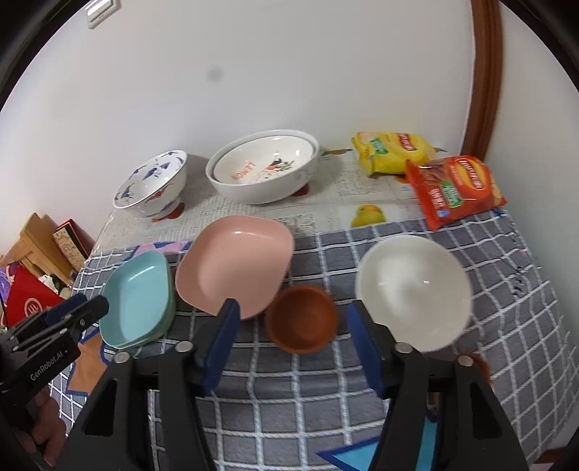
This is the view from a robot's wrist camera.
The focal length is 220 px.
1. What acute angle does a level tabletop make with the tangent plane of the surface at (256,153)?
57 degrees
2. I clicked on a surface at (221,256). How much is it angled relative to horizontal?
5 degrees
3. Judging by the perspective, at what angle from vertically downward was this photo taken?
42 degrees
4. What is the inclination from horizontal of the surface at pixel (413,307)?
14 degrees
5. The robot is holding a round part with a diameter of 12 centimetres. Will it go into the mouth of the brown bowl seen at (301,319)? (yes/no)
no
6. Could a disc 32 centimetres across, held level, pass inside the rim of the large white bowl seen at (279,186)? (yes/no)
no
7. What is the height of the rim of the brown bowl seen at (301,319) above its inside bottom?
2 centimetres
